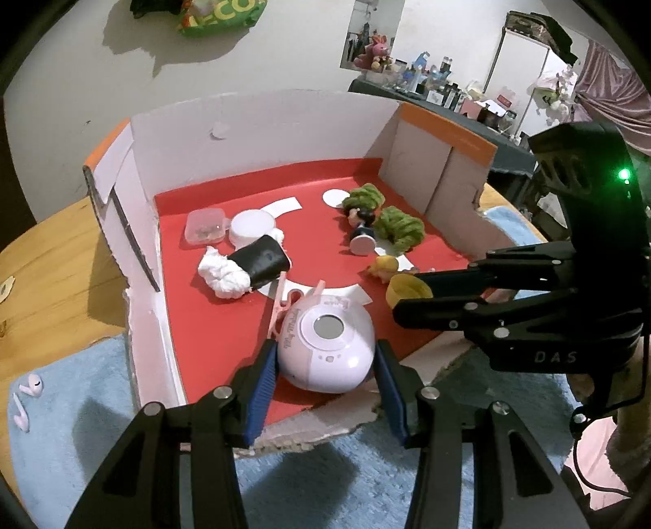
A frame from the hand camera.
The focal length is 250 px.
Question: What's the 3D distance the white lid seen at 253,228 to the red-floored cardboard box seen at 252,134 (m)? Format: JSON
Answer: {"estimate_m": 0.091}

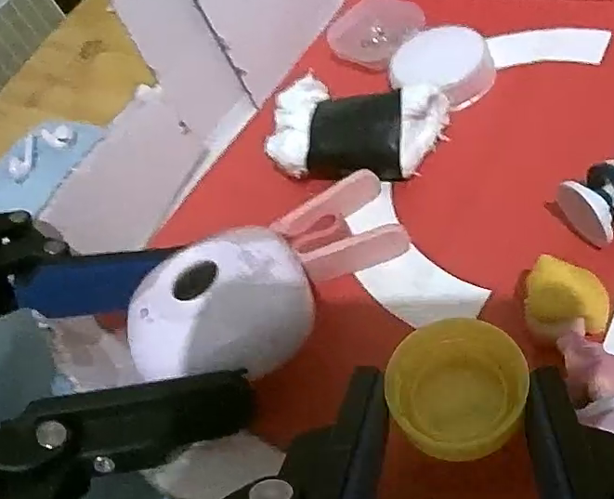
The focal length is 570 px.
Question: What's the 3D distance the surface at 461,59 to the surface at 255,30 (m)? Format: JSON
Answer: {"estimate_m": 0.099}

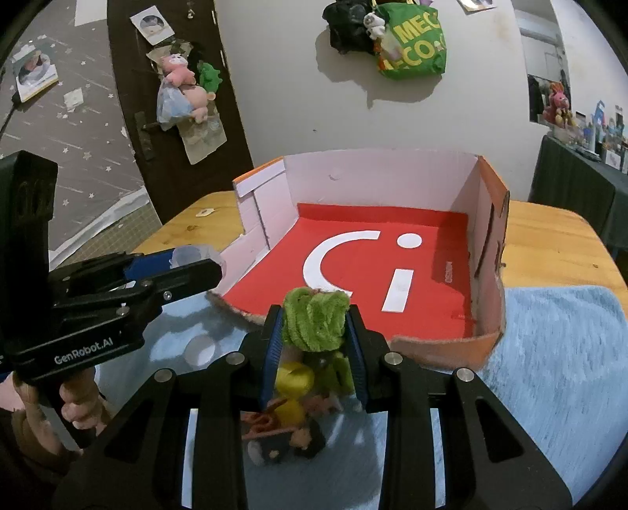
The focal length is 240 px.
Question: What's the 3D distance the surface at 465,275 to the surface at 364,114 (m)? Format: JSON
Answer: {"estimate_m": 1.190}

